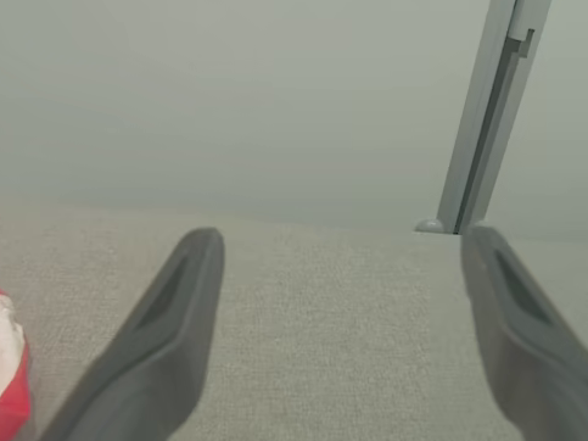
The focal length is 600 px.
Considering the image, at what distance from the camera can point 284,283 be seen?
388 millimetres

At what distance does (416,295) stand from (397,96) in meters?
0.39

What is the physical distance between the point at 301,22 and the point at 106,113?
0.26 m

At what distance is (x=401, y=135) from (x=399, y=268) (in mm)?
356

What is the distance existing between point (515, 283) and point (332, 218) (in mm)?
705

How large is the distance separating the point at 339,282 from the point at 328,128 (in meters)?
0.38

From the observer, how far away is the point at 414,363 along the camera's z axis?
32.3 cm

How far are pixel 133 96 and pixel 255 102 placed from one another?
0.14 meters

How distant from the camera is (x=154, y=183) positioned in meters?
0.77

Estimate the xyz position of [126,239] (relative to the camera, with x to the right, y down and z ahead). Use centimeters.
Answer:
(-11.4, 1.3, 43.1)

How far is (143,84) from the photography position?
2.331 feet

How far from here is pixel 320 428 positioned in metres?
0.28

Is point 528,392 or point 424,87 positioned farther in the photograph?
point 424,87

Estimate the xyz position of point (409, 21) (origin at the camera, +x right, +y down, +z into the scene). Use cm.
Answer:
(13.3, -22.8, 67.2)

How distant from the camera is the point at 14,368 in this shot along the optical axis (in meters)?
0.25

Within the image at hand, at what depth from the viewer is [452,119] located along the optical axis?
2.399 feet

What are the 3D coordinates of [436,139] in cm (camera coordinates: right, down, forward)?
(17.9, -10.0, 74.5)

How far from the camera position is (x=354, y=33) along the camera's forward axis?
0.68 metres

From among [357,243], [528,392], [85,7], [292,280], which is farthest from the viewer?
[85,7]

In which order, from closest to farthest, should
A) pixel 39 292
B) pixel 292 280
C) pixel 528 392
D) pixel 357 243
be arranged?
pixel 528 392 → pixel 39 292 → pixel 292 280 → pixel 357 243

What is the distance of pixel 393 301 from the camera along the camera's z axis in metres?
0.38

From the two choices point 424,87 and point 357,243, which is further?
point 424,87

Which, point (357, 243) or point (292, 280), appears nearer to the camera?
point (292, 280)
